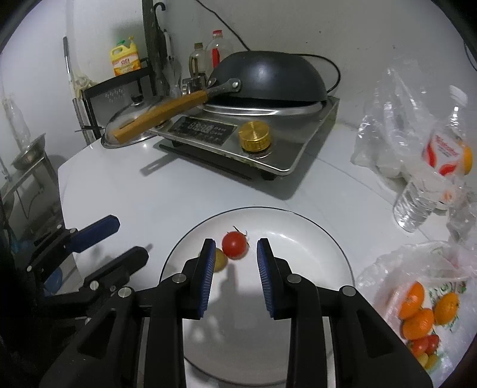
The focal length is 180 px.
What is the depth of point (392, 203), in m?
0.231
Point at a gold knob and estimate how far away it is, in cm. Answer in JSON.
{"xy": [254, 134], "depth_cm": 20.6}
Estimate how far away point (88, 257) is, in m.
0.187
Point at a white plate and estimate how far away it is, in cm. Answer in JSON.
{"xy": [235, 344], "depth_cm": 12.0}
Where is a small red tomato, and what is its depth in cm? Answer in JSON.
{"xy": [234, 244], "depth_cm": 17.2}
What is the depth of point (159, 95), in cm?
80.9
